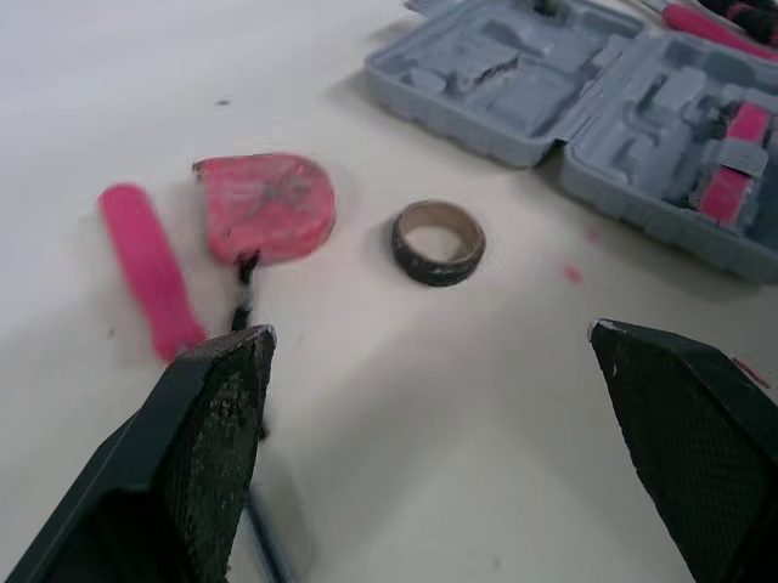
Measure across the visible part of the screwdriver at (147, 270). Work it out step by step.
Physical size ≈ 1.9 cm
Opposite edges: (126, 280), (175, 259)
Apparent size = √((175 − 126)² + (280 − 259)²) = 53 px
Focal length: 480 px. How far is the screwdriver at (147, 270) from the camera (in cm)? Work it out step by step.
Depth = focal length × physical size / apparent size = 480 × 1.9 / 53 = 17.2 cm
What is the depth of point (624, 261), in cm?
21.6
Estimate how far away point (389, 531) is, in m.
0.138
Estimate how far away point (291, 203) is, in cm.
20.6
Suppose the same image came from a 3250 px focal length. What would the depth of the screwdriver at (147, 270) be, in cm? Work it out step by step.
Depth = focal length × physical size / apparent size = 3250 × 1.9 / 53 = 116.5 cm
